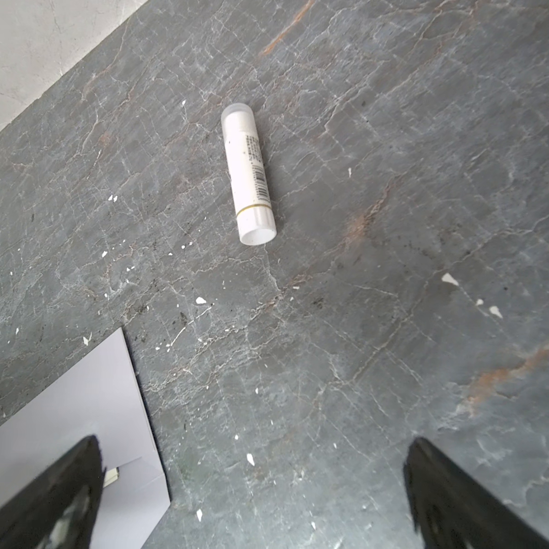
For 'the gripper does not have the envelope on its ___ side' to be accurate in the camera view, which word goes in the blank, left or right?
right
Right or left: which direction should I push the envelope to widen its gap from the photo's centre line?
left
